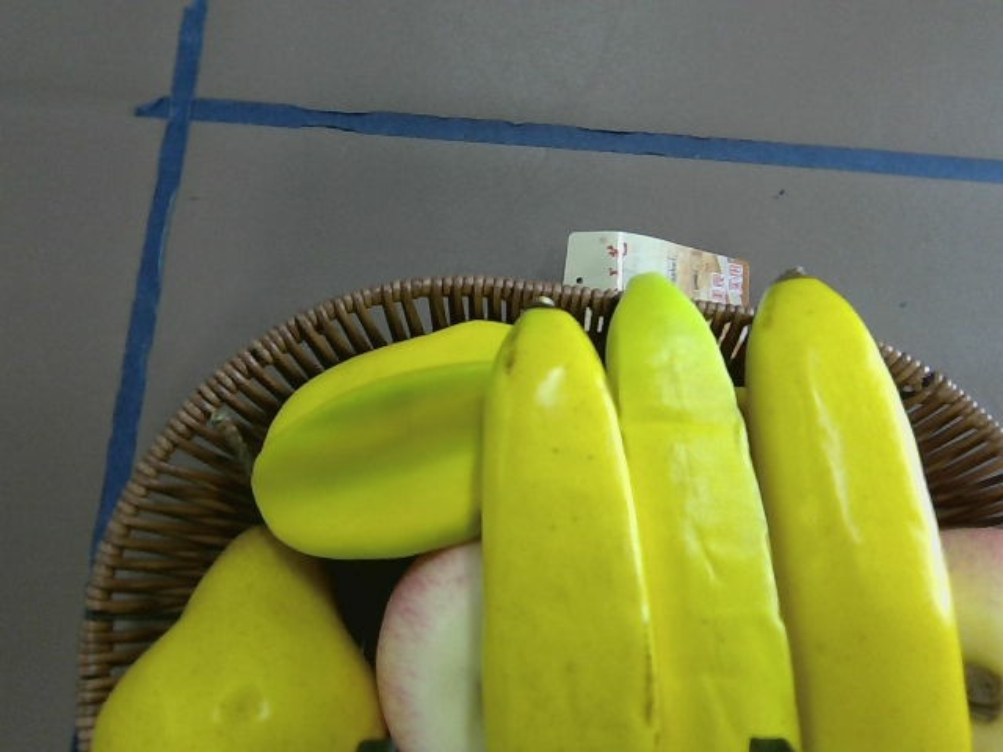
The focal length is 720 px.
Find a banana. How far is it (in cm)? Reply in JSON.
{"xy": [858, 560], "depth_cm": 16.1}
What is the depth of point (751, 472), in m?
0.17
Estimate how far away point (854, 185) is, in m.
0.29
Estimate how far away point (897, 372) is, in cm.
23.6
